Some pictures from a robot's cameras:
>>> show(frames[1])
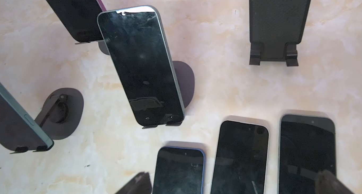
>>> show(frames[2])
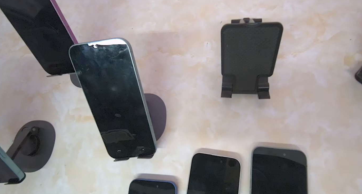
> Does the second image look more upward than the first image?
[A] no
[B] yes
B
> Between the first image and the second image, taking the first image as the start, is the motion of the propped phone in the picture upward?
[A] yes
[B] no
B
